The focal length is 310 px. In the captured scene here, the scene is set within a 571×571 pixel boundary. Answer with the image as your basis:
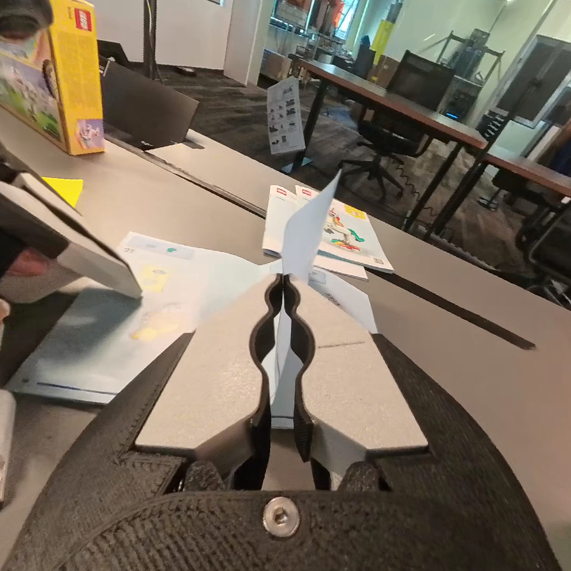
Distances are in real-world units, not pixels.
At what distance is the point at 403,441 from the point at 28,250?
21.2cm

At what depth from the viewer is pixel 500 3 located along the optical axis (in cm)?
466.1

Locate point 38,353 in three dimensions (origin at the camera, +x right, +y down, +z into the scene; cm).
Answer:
(-14.7, 4.1, 18.1)

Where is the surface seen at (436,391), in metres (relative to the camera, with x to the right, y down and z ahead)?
(0.038, 0.027, 0.075)

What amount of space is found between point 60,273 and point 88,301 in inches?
1.25

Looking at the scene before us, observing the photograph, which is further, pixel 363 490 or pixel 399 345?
pixel 399 345

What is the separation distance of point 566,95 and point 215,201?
4402 mm

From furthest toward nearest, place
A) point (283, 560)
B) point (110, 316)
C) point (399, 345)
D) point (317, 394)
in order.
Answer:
point (399, 345) → point (110, 316) → point (317, 394) → point (283, 560)

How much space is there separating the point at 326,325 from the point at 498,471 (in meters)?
0.055

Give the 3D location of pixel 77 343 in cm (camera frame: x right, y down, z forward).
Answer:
(-13.1, 3.7, 19.3)

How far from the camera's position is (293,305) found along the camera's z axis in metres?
0.120

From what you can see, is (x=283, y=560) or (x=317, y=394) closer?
(x=283, y=560)

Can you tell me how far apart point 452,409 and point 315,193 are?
0.456 metres

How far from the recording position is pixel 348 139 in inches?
166.88

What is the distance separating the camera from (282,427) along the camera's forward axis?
0.623 ft

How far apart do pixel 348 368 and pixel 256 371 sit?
2.5 cm

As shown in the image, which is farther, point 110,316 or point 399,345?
point 399,345

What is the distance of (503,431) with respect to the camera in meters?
0.246

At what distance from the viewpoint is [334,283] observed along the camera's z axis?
327mm

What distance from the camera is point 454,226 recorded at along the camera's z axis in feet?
9.348

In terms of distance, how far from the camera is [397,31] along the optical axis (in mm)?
5257

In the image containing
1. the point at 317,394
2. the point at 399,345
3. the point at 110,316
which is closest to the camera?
the point at 317,394

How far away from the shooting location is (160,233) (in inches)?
12.10
